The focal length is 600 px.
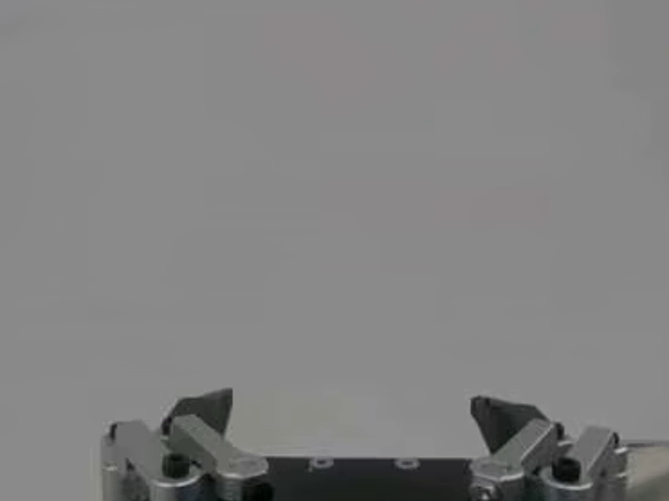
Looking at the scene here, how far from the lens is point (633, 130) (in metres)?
0.63

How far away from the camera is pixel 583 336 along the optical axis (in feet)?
2.10

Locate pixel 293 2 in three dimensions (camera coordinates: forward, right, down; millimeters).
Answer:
(536, -38, -223)

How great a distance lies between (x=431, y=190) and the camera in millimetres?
576

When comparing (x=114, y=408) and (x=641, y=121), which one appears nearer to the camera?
(x=114, y=408)

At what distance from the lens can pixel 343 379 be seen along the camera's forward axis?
573 mm

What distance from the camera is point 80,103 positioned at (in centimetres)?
49.8

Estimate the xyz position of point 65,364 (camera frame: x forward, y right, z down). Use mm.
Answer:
(509, -235, 100)

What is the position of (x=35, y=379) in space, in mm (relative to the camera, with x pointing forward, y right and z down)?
(503, -259, 111)

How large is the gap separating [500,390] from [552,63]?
0.34 metres

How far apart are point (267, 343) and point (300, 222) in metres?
0.12

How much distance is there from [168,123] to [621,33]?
0.46 metres

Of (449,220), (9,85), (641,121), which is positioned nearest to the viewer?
(9,85)

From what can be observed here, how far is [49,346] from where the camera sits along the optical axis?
50.4 cm

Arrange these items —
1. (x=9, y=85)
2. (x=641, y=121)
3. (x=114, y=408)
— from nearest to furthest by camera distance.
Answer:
(x=9, y=85), (x=114, y=408), (x=641, y=121)

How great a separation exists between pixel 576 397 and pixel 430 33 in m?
0.41

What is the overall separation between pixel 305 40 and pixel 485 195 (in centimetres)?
22.8

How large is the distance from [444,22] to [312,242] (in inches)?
9.59

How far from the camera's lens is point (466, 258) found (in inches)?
23.34

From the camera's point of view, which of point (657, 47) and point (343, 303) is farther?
point (657, 47)

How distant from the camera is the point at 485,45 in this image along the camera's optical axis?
1.897 feet

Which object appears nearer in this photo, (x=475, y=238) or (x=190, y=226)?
(x=190, y=226)

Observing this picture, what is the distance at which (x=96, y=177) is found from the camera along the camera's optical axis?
0.51m
